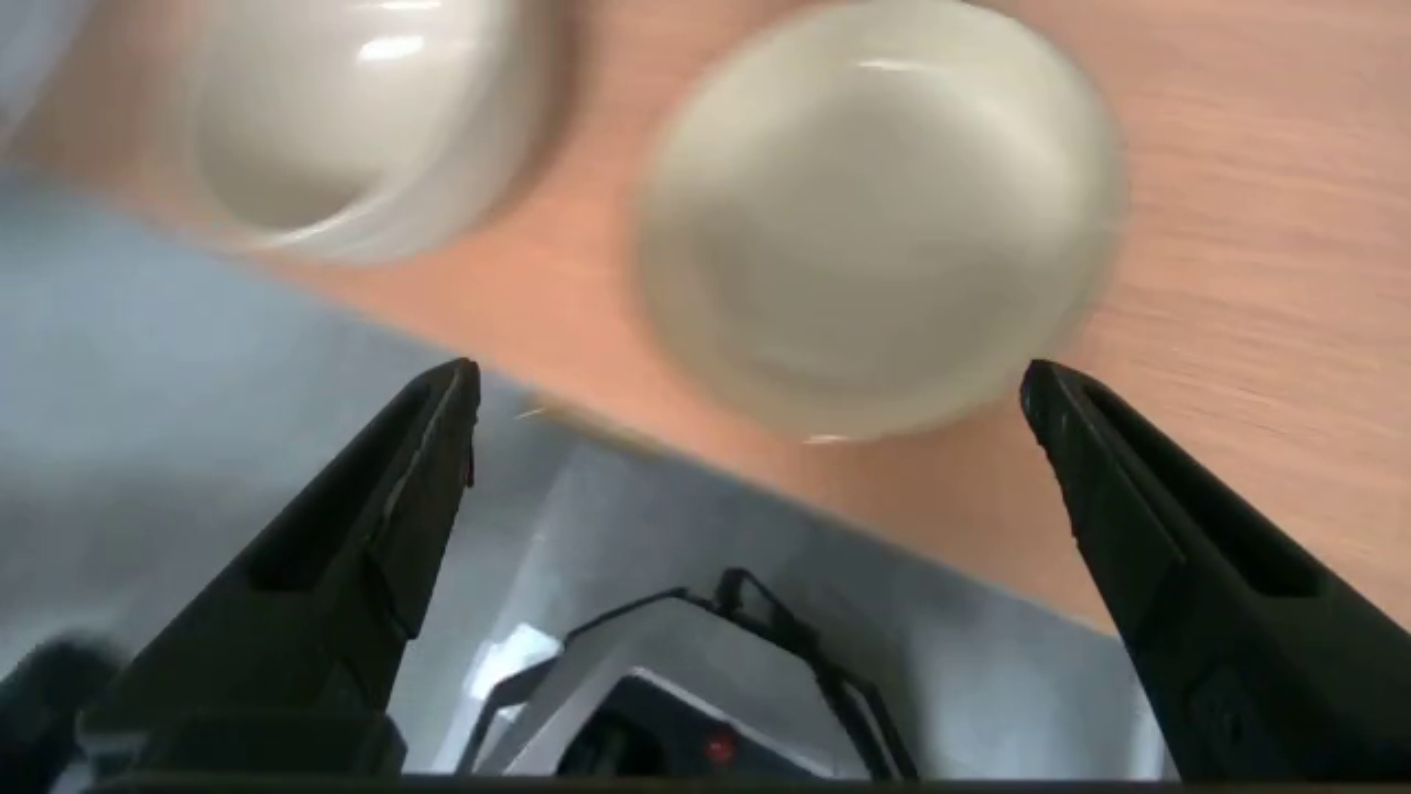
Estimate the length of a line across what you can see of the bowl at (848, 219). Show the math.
Physical size ≈ 13.7 cm
Endpoints: (638, 219), (1121, 219)
Apparent size = 1121 - 638 = 483 px
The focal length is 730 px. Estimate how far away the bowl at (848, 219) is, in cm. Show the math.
Distance from the camera = focal length · physical size / apparent size = 730 · 13.7 / 483 = 20.7 cm
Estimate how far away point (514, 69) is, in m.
0.237
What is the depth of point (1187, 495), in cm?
9.0
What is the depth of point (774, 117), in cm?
23.7
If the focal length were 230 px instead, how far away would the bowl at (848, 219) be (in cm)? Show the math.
Distance from the camera = focal length · physical size / apparent size = 230 · 13.7 / 483 = 6.5 cm
